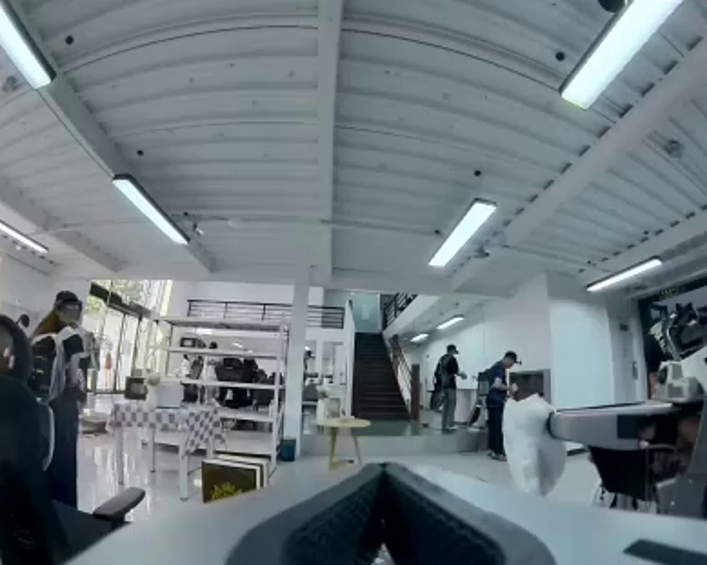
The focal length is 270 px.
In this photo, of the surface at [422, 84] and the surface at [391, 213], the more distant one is the surface at [391, 213].
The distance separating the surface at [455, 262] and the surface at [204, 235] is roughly 3.42 m.
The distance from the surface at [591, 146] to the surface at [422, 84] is 1.43 m.
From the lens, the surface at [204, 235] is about 3.40 m away.
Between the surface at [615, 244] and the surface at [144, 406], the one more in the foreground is the surface at [144, 406].
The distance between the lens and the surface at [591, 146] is 1.66 m.
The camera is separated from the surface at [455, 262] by 3.84 m.
